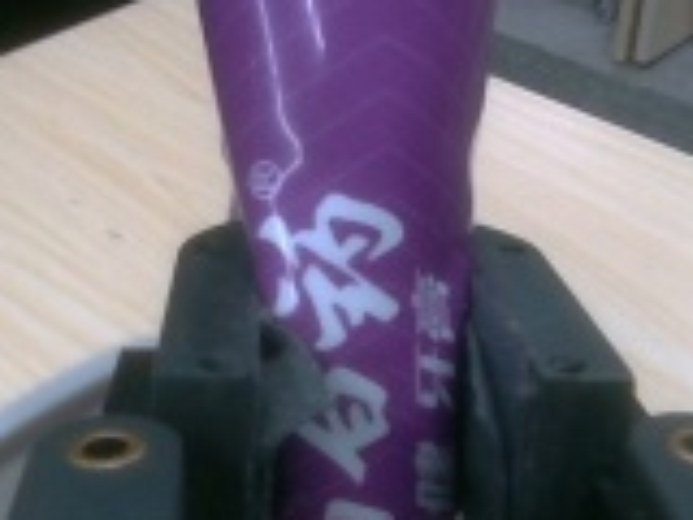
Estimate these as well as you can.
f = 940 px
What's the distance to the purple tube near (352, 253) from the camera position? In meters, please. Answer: 0.080m
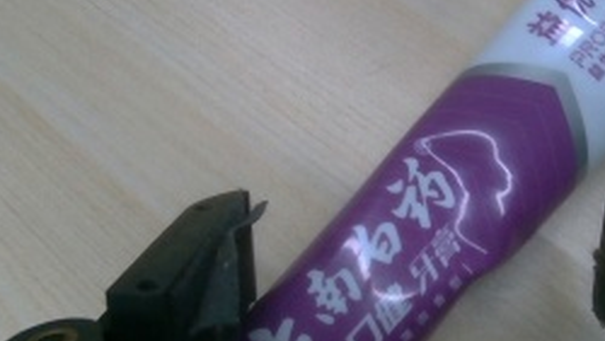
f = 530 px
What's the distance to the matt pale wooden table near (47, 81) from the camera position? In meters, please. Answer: 0.153m
